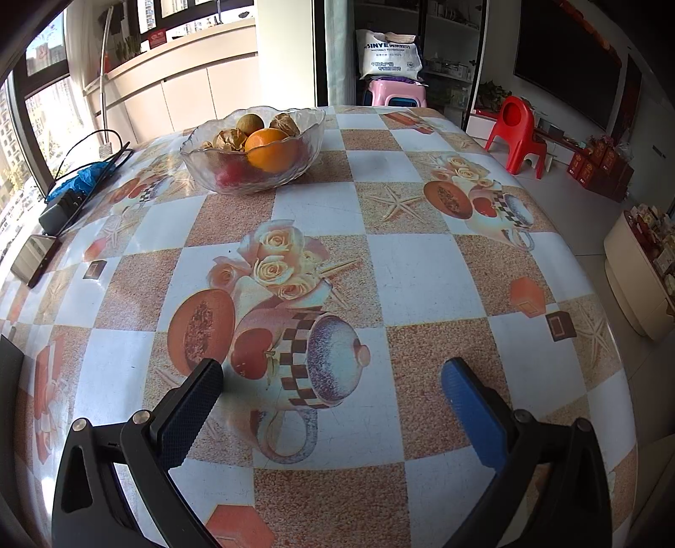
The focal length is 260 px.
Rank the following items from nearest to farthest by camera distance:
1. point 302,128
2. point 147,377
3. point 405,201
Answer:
point 147,377 → point 405,201 → point 302,128

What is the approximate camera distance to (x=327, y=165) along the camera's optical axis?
20.9 centimetres

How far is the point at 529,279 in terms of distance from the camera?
0.441ft

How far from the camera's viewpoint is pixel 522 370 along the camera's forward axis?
102mm

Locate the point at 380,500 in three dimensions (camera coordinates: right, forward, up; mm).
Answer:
(19, 75, -83)

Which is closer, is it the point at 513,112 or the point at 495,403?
the point at 495,403

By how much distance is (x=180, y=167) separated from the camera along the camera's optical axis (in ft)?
0.746

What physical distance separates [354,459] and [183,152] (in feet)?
0.699

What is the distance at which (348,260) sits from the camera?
5.70 inches

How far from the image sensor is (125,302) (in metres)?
0.128

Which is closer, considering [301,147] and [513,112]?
[301,147]

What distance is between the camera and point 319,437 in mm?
92

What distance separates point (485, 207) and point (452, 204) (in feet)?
0.102

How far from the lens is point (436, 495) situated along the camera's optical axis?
0.074 meters

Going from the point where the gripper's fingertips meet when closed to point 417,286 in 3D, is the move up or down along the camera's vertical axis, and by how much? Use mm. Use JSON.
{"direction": "up", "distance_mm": 36}

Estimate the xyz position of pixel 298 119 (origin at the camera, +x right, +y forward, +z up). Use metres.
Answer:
(-0.031, 0.201, 0.155)

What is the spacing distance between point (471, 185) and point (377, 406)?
20.2cm

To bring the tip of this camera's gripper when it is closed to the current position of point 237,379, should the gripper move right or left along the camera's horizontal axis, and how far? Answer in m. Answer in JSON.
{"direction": "left", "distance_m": 0.041}

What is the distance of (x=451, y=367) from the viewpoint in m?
0.095

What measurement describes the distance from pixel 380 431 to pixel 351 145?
247 mm

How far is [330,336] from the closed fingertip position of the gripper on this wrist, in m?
0.018

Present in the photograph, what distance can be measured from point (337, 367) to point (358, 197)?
0.125m

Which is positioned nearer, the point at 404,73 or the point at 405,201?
the point at 405,201

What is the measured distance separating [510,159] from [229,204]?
1887mm

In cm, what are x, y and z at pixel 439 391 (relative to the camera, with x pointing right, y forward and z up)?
(4.8, 10.1, -4.6)

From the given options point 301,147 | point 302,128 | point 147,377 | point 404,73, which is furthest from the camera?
point 404,73

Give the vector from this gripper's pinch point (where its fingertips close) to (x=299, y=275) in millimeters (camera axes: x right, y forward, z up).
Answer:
(-17, 8, 41)
